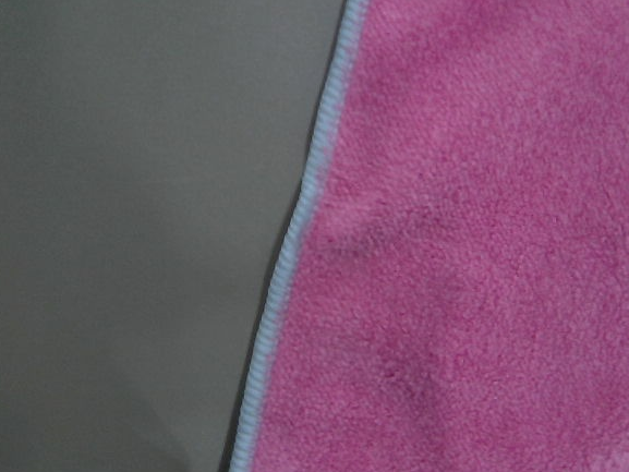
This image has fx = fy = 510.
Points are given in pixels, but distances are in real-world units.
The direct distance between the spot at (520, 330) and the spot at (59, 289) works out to 14.5 centimeters.
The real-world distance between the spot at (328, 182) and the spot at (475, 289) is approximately 6.1 centimeters.
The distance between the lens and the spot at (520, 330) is 17.2 centimeters.
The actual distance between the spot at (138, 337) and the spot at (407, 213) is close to 8.9 centimeters.
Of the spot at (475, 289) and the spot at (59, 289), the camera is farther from the spot at (475, 289).
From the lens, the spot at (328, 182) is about 15.4 centimeters away.
